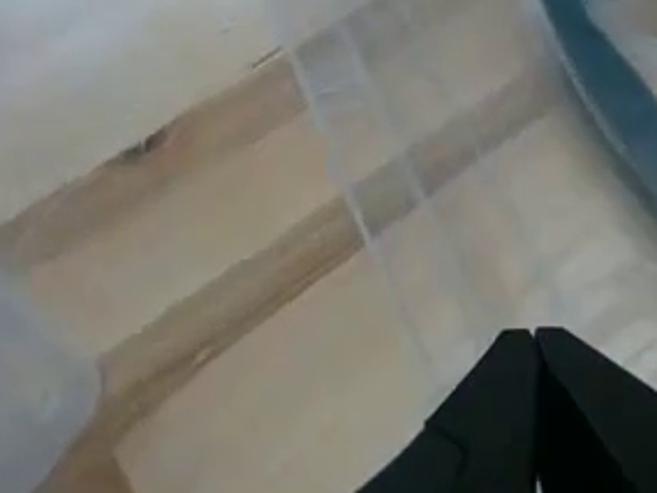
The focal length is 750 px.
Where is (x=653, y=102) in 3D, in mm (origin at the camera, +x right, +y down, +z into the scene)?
(79, -35, 172)

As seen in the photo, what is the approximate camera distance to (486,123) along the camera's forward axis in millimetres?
180

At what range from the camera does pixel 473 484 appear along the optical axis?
0.202ft

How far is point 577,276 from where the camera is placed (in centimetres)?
15.8

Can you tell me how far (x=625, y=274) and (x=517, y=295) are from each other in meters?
0.024

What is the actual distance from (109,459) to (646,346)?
112 millimetres

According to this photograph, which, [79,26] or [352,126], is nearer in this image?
[352,126]

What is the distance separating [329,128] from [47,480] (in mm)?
99

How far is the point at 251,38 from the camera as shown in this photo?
206mm

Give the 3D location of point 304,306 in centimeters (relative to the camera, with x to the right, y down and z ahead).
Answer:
(-0.5, 1.3, 16.7)

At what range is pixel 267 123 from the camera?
0.628 ft

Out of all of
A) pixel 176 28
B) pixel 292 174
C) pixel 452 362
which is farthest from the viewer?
pixel 176 28

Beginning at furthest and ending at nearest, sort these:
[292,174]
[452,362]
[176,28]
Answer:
[176,28] → [292,174] → [452,362]

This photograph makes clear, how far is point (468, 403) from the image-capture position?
7.8 cm

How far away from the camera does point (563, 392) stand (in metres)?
0.080

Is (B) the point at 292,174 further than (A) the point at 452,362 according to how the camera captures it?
Yes

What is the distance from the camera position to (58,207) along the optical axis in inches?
7.49

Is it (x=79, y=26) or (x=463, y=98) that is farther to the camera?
(x=79, y=26)

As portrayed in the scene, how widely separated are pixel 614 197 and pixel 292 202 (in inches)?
2.95

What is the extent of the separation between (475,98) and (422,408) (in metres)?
0.079

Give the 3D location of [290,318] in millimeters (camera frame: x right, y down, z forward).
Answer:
(-8, 16, 166)

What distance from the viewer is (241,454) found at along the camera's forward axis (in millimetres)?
155

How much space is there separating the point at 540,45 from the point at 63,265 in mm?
128
